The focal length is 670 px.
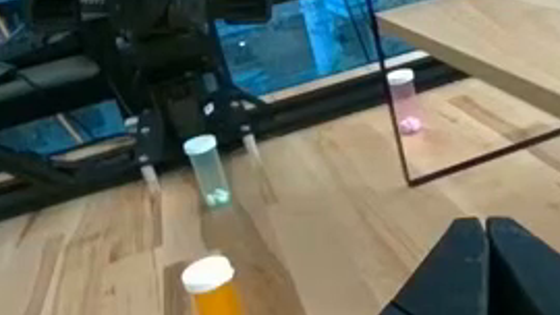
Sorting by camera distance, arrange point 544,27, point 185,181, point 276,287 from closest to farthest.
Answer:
point 544,27 < point 276,287 < point 185,181

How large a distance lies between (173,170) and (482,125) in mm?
324

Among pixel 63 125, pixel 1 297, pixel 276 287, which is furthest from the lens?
pixel 63 125

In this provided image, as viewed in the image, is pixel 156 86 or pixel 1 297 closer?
pixel 1 297

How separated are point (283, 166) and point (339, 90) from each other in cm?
17.6

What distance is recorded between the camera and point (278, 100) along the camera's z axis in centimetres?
82.5

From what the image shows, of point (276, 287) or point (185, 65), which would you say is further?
point (185, 65)

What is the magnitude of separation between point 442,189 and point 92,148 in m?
0.484

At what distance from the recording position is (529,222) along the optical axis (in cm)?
44.2

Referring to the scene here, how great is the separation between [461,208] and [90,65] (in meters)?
0.764

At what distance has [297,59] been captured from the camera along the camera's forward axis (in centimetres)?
330.5

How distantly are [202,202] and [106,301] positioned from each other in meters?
0.147

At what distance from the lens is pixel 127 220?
0.650 meters

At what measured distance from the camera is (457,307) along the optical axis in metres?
0.071

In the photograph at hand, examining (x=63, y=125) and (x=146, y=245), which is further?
(x=63, y=125)

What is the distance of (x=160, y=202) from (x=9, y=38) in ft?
2.665

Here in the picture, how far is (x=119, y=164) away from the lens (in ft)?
2.439

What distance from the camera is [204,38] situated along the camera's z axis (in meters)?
0.713

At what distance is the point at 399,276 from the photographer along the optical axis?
43.5cm

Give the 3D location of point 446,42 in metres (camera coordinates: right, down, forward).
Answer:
(0.096, -0.066, 0.374)

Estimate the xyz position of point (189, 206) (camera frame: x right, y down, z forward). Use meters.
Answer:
(-0.077, 0.044, 0.641)

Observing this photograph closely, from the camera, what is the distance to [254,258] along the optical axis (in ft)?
1.701

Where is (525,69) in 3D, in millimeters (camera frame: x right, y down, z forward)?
(113, -41, 295)
